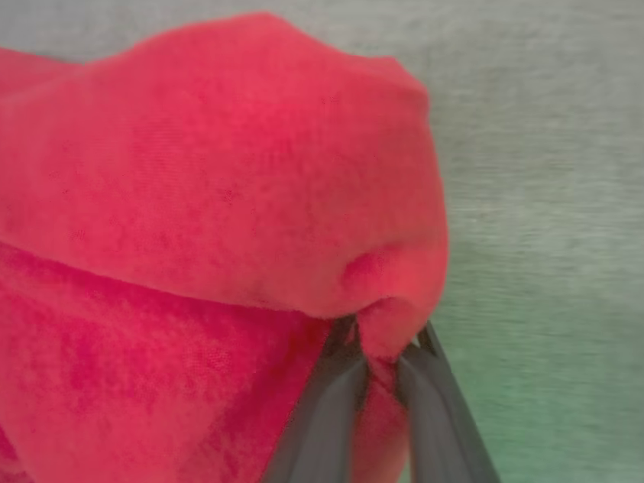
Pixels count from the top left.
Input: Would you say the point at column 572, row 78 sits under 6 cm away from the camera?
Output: No.
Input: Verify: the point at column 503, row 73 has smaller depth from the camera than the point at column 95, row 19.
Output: Yes.
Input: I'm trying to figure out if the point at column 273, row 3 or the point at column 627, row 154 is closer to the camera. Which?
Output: point at column 627, row 154
